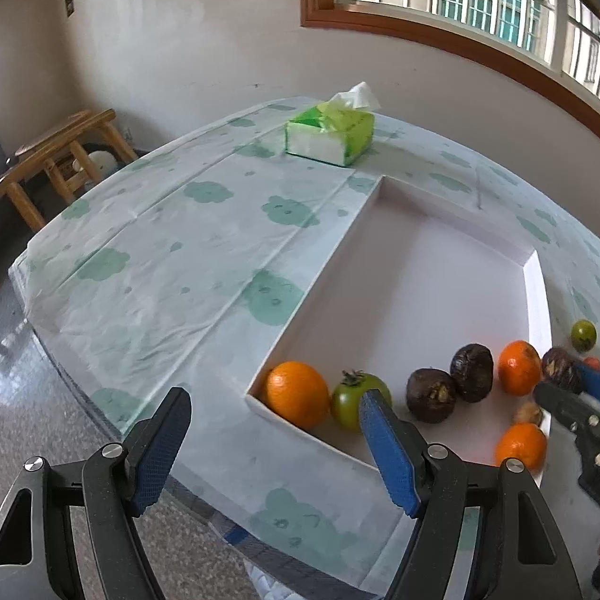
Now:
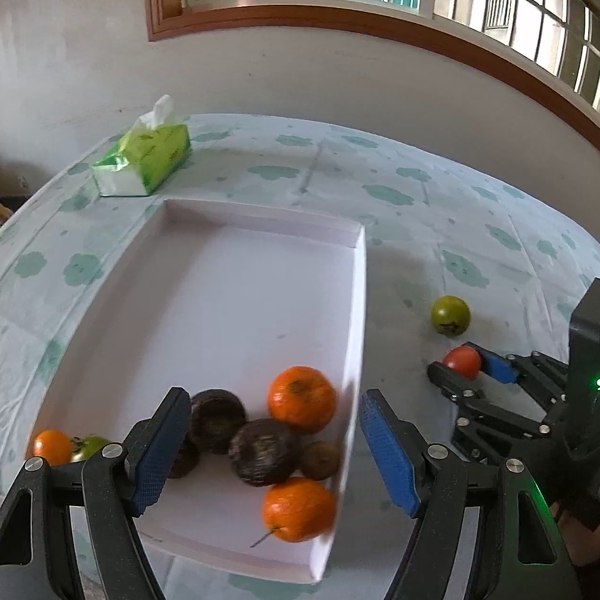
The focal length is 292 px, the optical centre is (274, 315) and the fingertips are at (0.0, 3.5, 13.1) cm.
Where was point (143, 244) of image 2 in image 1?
[369, 209]
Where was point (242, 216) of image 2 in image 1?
[450, 214]
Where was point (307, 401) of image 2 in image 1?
[534, 364]
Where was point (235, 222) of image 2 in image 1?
[442, 216]
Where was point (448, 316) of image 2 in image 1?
[584, 334]
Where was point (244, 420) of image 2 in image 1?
[492, 375]
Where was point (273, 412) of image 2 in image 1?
[506, 373]
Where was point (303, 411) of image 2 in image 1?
[532, 372]
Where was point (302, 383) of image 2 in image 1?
[529, 351]
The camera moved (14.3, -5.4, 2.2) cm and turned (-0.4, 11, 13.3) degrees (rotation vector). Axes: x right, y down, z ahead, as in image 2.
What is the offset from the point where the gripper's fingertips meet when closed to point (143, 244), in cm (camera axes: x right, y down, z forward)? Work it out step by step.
Match in image 1: (369, 209)
Lens distortion: too large to triangulate
Estimated depth ≈ 26.0 cm
Right of the camera ≈ -12.7 cm
Down from the camera ≈ -6.9 cm
Offset = (right, down, depth) - fingertips = (-12.7, -6.9, 26.0) - (0.0, 3.5, 13.1) = (-12.7, -10.4, 12.9) cm
Between the fingers? no
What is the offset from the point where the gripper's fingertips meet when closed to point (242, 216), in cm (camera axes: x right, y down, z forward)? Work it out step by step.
Match in image 1: (450, 214)
Lens distortion: too large to triangulate
Estimated depth ≈ 28.1 cm
Right of the camera ≈ -3.2 cm
Down from the camera ≈ -9.9 cm
Offset = (right, down, depth) - fingertips = (-3.2, -9.9, 28.1) - (0.0, 3.5, 13.1) = (-3.2, -13.4, 15.0) cm
Between the fingers? no
